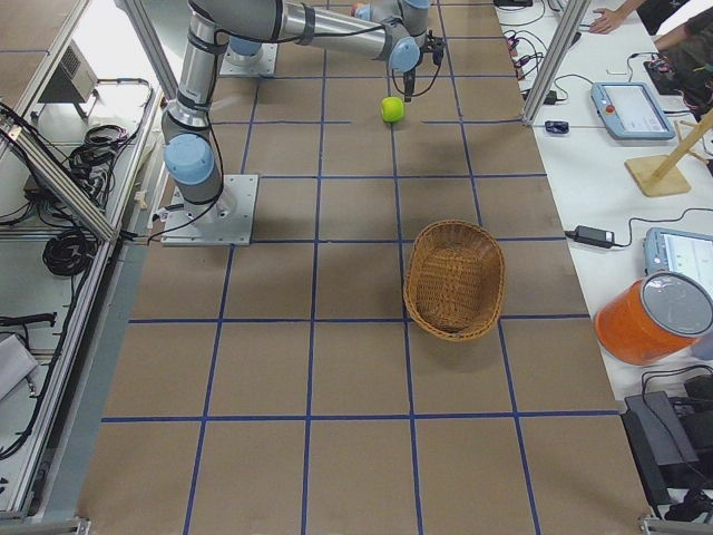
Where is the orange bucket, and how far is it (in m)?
(654, 317), 0.919 m
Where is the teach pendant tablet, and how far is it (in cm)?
(627, 110), 151.5 cm
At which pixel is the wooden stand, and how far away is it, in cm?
(654, 176), 137.3 cm
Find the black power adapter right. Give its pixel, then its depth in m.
(584, 234), 1.253 m
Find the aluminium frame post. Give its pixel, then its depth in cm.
(572, 22), 109.9 cm
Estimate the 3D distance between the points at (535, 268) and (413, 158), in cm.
50.9
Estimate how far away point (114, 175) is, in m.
2.159
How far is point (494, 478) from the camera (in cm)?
88.1
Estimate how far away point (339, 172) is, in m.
1.312
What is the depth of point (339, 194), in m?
1.266
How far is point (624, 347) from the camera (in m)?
1.019
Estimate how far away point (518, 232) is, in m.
1.190
